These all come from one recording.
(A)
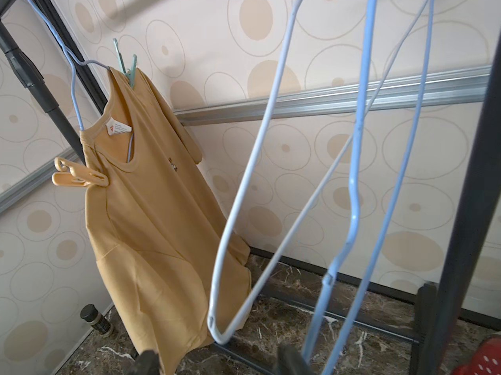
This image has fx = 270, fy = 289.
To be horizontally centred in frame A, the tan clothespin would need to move right.
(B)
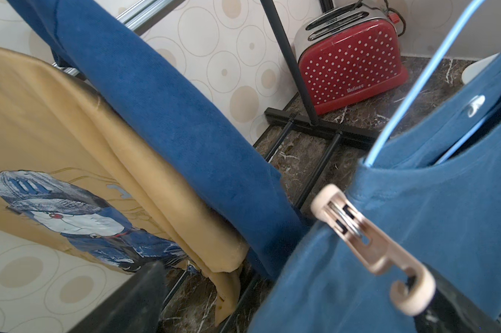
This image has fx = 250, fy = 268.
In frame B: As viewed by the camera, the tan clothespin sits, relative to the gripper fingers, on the right.
